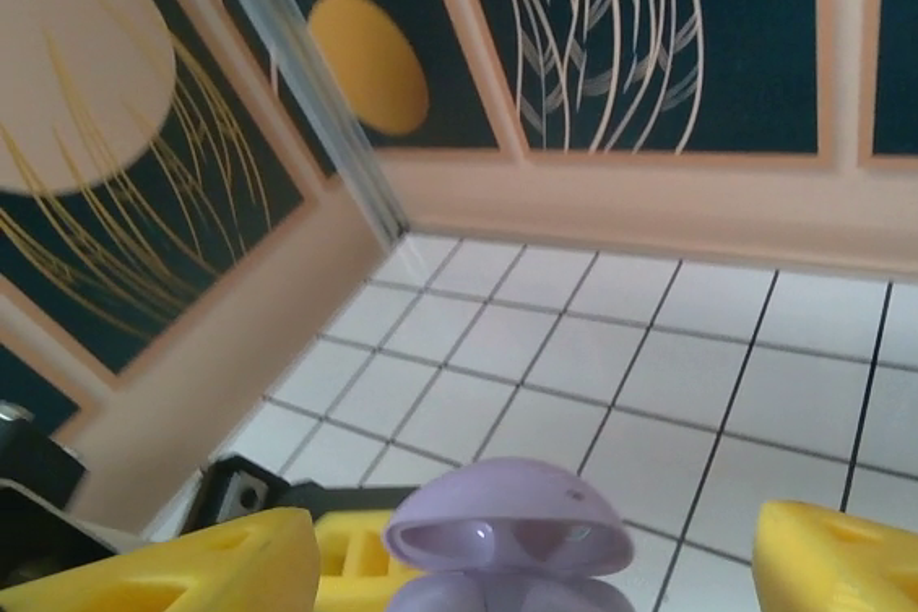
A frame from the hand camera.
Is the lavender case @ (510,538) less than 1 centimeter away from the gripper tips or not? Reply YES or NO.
NO.
